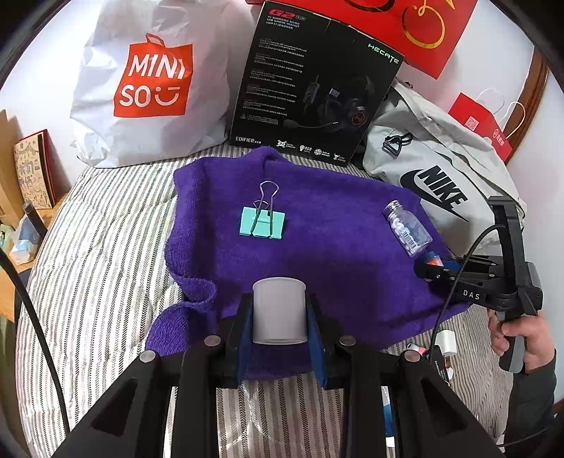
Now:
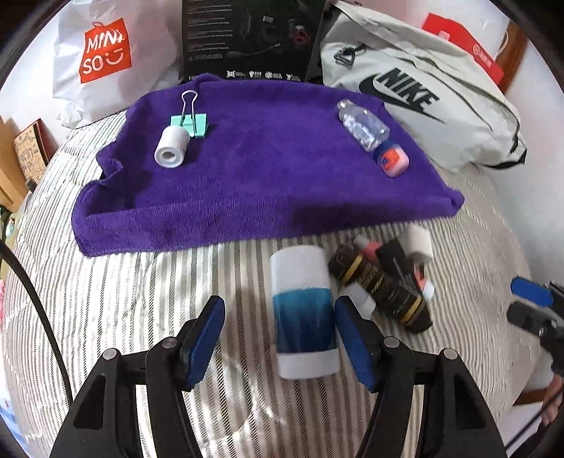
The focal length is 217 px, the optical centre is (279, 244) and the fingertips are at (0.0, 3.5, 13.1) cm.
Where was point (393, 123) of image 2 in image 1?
[430, 225]
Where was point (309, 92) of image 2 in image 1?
[365, 187]
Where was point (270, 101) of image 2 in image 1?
[331, 194]
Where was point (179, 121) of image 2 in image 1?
[253, 216]
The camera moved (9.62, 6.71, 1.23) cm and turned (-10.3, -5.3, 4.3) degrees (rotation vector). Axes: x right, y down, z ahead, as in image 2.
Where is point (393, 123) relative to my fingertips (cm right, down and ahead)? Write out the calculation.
Match in image 1: (430, 225)
Lens distortion: too large to triangulate
Depth ≈ 22.6 cm
Right of the camera ≈ 15.3 cm
Down from the camera ≈ -16.2 cm
Offset = (right, down, depth) - fingertips = (15.3, -16.2, 22.6) - (0.0, 3.5, 13.1) = (15.3, -19.7, 9.5) cm
Between the fingers? no
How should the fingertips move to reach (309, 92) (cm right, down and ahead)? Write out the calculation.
Match in image 1: (365, 187)
Lens distortion: large, but it has little effect on this depth
Without the rotation = (365, 187) rotated by (10.3, 5.3, -4.3) degrees = (390, 131)
Parallax in x = 390 - 309 = 81 px
Pixels from centre = 390 - 279 = 111 px
Depth = (focal length * move right - pixels from centre * move ahead) / parallax = (217 * 9.62 - 111 * 1.23) / 81 = (2087.54 - 136.53) / 81 = 1951.01 / 81 = 24.1 cm
Right of the camera ≈ 4.2 cm
Down from the camera ≈ -20.8 cm
Offset = (right, down, depth) - fingertips = (4.2, -20.8, 24.1) - (0.0, 3.5, 13.1) = (4.2, -24.3, 11.0) cm
Between the fingers? no
